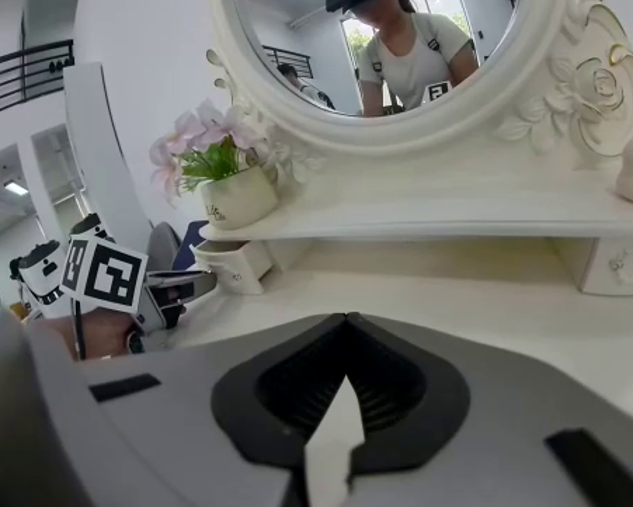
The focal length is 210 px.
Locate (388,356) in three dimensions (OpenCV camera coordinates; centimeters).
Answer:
(2.7, 4.2, 8.0)

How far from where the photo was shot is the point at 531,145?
0.480 feet

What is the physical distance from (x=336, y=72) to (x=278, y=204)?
13.245ft

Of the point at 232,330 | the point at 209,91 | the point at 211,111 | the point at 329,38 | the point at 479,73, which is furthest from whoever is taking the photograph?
the point at 329,38

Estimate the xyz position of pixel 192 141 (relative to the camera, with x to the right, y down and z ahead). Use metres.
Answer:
(-0.152, -0.127, 0.217)

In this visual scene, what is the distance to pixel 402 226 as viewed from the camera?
181 millimetres

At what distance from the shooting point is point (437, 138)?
7.70 inches

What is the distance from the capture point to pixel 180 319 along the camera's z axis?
0.339 meters

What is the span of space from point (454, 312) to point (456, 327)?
1.8 centimetres

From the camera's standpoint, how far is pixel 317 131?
0.875 ft

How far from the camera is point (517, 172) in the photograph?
172 mm

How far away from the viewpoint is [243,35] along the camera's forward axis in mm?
246

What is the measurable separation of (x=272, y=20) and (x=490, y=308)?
497.0 cm

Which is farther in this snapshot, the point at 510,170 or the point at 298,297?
the point at 298,297

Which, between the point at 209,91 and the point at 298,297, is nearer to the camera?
the point at 298,297

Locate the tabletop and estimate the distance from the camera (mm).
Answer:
(497, 304), 171 mm

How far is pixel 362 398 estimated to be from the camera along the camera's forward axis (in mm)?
99

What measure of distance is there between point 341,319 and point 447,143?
234mm
